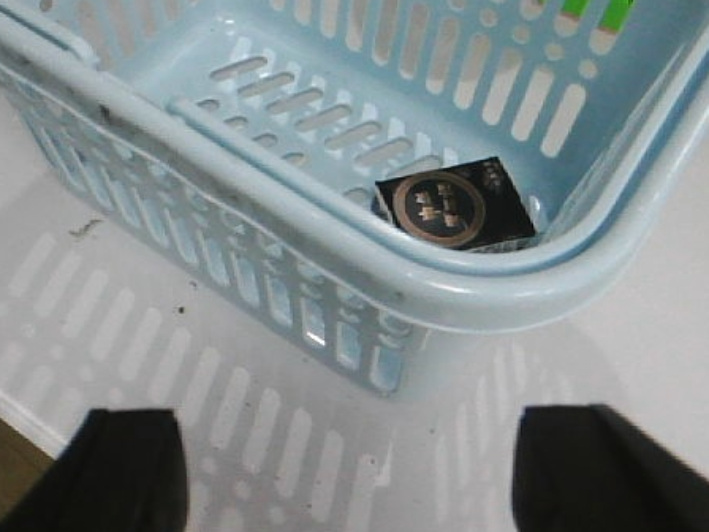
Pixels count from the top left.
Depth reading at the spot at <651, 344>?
Relative to the camera, the spot at <651, 344> sits at a depth of 421 millimeters.
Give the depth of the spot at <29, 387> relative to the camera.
The camera sees the spot at <29, 387> at a depth of 383 millimeters.
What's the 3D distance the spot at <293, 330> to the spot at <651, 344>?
The actual distance between the spot at <293, 330> and the spot at <651, 344> is close to 192 millimeters.
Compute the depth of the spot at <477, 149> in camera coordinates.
The z-distance from the camera to the spot at <477, 149> is 460 millimeters.
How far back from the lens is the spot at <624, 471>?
From where the picture was taken, the spot at <624, 471> is about 98 millimeters away.
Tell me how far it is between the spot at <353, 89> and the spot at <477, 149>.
The actual distance between the spot at <353, 89> and the spot at <477, 149> is close to 85 millimeters.
